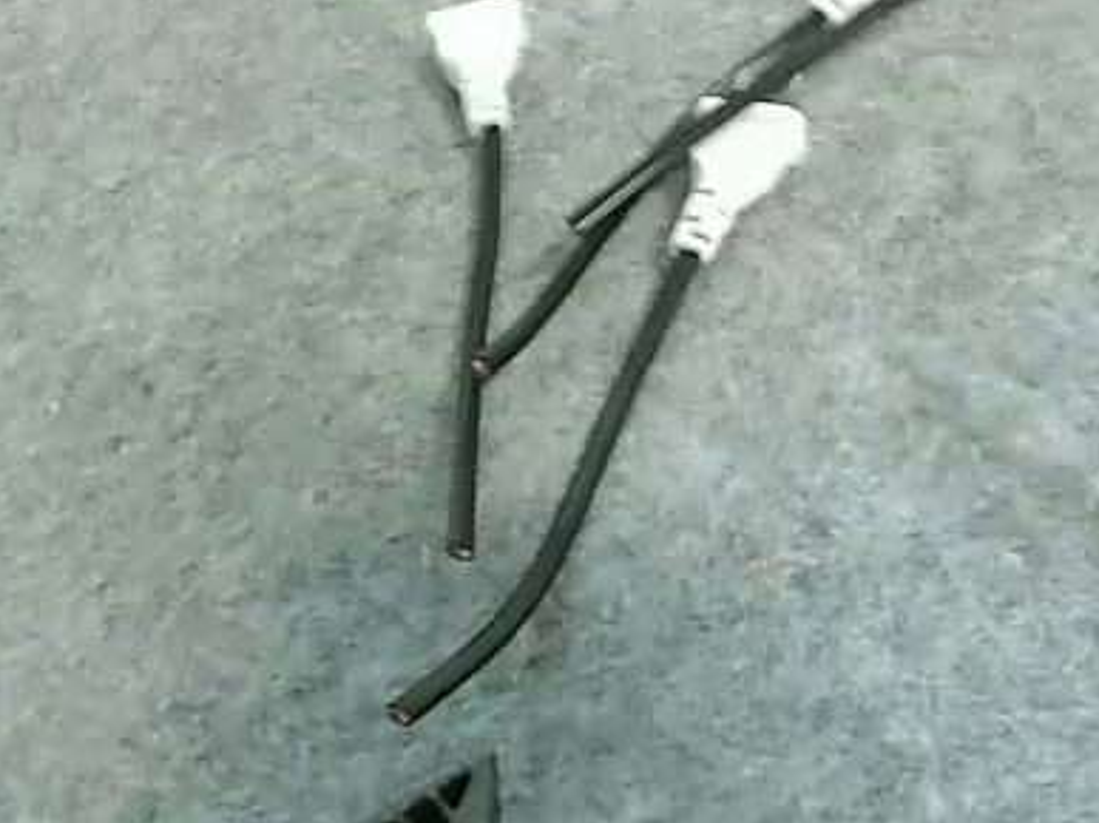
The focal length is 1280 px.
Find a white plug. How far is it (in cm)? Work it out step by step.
Pixel: (478, 35)
Endpoints: (447, 76), (520, 54)
Apparent size = sqrt((520 - 447)^2 + (76 - 54)^2) = 76 px
Actual size ≈ 1.8 cm
Distance from the camera = focal length * actual size / apparent size = 1280 * 1.8 / 76 = 30.3 cm
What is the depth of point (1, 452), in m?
0.29
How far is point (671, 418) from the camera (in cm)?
25.0
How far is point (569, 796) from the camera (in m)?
0.22
